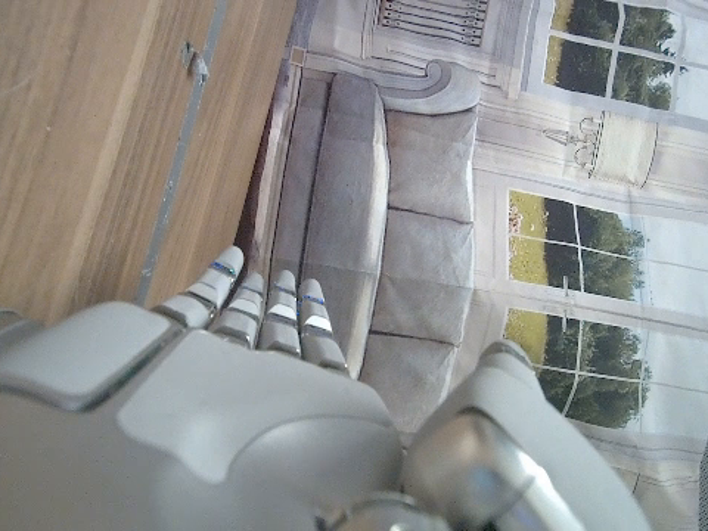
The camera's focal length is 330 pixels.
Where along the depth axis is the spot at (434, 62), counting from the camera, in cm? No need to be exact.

The spot at (434, 62) sits about 58 cm away.

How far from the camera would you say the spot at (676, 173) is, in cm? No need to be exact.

It's about 63 cm away.

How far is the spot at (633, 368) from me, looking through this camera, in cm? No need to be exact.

56 cm.

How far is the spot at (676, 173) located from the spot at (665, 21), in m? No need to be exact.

That's roughly 0.25 m.

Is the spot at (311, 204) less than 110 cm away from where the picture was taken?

yes

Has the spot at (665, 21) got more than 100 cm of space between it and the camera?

no

